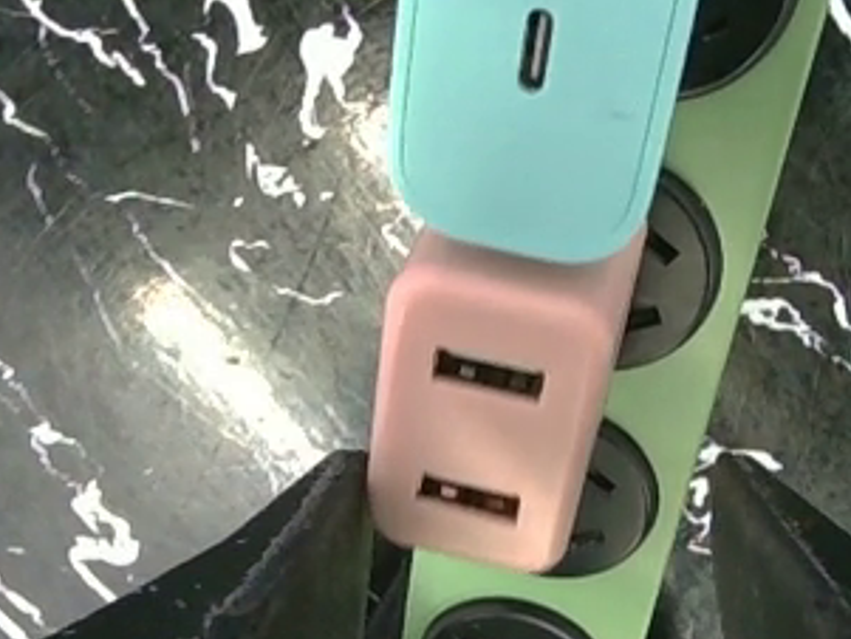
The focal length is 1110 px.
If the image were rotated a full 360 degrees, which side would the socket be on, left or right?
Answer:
right
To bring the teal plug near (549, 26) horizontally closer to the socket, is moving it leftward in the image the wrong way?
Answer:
yes
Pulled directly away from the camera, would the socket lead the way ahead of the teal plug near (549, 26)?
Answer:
yes
